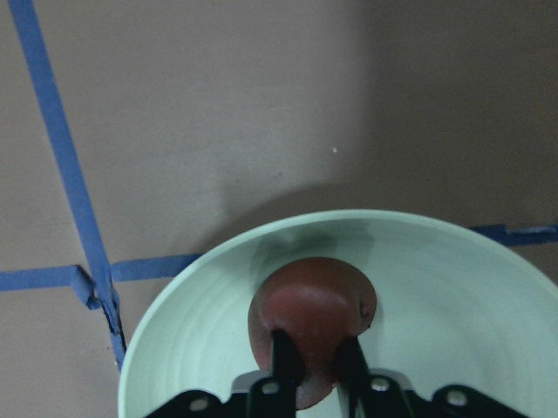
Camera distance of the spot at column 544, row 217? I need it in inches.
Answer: 6.4 inches from the camera.
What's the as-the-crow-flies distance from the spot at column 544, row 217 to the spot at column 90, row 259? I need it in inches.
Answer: It's about 7.7 inches.
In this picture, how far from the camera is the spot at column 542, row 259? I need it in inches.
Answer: I'd say 6.5 inches.
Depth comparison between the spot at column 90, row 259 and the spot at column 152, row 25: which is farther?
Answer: The spot at column 90, row 259 is further.
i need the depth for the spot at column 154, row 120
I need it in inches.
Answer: That's 6.5 inches.
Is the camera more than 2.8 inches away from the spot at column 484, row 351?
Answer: Yes.
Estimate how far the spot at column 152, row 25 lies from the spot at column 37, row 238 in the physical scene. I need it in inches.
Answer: The distance is about 4.2 inches.
